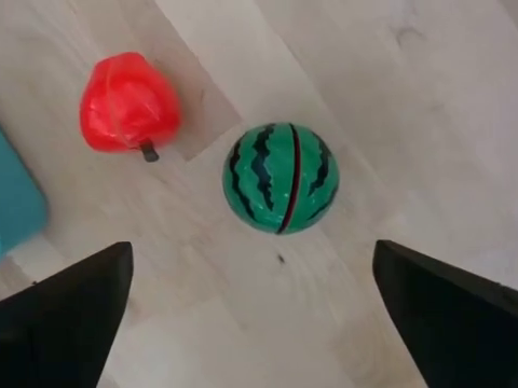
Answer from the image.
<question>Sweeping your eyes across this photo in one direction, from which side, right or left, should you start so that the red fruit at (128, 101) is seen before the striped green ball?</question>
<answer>left</answer>
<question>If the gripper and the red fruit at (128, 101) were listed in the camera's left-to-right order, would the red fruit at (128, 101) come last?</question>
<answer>no</answer>
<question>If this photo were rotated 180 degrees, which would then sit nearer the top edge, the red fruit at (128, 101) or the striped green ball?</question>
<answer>the striped green ball</answer>
